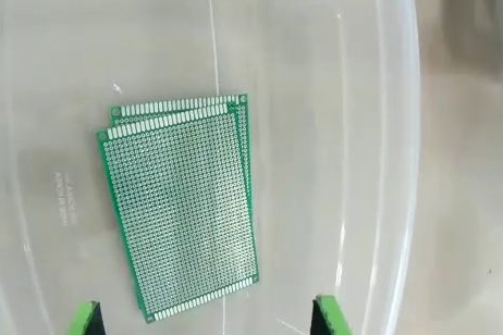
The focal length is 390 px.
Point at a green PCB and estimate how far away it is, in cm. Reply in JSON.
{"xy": [174, 164], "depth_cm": 21.8}
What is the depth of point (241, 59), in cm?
22.2
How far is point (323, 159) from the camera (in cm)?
26.1
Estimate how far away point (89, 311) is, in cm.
12.7
